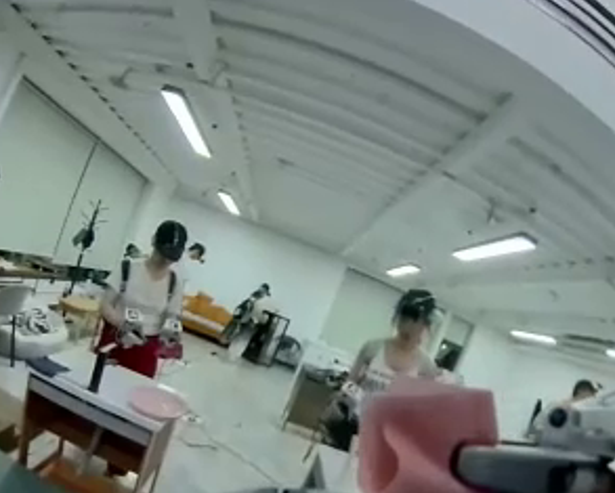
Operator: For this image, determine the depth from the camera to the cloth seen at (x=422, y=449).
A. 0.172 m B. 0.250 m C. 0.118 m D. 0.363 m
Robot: A
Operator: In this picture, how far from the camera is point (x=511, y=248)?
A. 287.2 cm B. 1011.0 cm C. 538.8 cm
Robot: A
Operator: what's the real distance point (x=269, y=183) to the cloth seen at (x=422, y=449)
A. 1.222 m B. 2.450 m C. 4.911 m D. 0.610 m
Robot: C
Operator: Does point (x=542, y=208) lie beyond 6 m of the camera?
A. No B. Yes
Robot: A
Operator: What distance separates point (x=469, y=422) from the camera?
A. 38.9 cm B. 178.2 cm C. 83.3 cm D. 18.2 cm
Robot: D
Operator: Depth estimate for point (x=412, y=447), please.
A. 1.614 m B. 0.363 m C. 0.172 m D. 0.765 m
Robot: C
